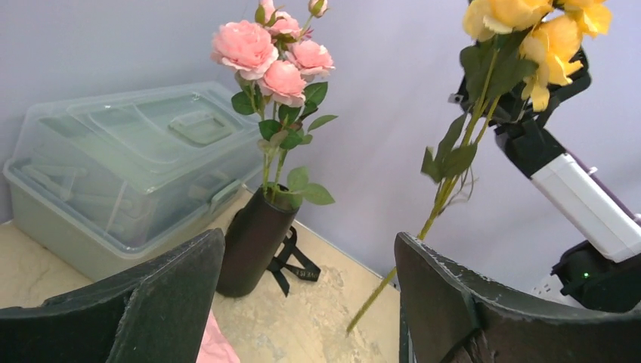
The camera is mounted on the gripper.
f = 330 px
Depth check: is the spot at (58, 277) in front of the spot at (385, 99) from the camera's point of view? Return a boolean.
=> true
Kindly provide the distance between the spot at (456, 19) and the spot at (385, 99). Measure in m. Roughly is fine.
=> 0.21 m
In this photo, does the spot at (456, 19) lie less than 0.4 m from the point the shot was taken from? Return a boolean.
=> false
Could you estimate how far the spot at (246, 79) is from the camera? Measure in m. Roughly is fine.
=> 0.41 m
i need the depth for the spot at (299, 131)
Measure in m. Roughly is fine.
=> 0.47 m
